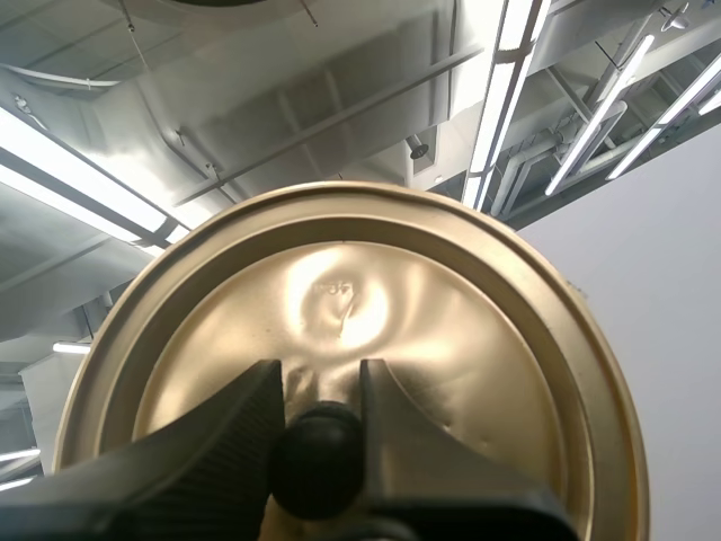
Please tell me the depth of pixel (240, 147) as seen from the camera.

The camera's distance to pixel (240, 147) comes out to 1.90 meters.

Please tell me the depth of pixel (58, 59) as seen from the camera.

The camera's distance to pixel (58, 59) comes out to 1.39 meters.

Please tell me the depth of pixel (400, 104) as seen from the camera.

The camera's distance to pixel (400, 104) comes out to 2.02 meters.

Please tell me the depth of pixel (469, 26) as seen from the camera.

The camera's distance to pixel (469, 26) comes out to 1.79 meters.

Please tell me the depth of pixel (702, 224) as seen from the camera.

The camera's distance to pixel (702, 224) comes out to 0.62 meters.

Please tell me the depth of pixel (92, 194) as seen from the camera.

The camera's distance to pixel (92, 194) comes out to 0.82 meters.

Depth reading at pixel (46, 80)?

The estimated depth of pixel (46, 80) from the camera is 1.43 meters.

